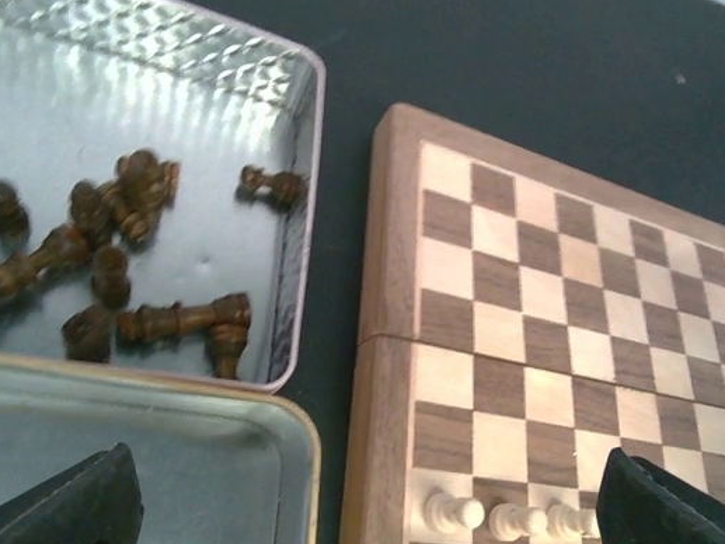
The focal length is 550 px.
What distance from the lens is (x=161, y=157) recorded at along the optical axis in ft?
0.897

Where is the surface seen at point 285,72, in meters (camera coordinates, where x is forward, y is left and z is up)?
(0.286, 0.040, 0.102)

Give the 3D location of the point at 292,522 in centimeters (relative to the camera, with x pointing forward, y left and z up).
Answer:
(20.2, 2.6, -9.4)

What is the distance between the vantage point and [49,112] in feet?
0.855

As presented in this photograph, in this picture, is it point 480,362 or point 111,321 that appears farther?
point 480,362

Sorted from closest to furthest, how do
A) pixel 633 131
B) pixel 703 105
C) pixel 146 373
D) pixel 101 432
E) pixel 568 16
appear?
pixel 146 373, pixel 101 432, pixel 633 131, pixel 568 16, pixel 703 105

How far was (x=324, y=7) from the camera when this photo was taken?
0.364 m

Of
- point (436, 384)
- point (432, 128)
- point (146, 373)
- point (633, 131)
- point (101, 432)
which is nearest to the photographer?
point (146, 373)

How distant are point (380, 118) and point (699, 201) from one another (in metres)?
0.287

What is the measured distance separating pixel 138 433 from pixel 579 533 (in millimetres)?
193

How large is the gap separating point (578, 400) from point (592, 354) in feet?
0.101

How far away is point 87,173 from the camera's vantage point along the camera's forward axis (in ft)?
0.838

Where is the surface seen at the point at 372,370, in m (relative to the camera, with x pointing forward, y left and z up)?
(0.248, -0.004, -0.045)

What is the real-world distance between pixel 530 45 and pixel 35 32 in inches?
13.45

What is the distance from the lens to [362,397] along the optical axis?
0.249 meters

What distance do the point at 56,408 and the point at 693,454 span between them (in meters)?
0.322

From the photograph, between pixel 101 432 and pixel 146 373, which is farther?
pixel 101 432

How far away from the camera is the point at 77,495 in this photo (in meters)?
0.075

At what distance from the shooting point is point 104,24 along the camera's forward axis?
0.270m

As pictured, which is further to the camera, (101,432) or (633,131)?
(633,131)

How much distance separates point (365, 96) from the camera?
0.346 metres

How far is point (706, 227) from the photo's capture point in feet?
1.292

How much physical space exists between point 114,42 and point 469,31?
25.2 centimetres
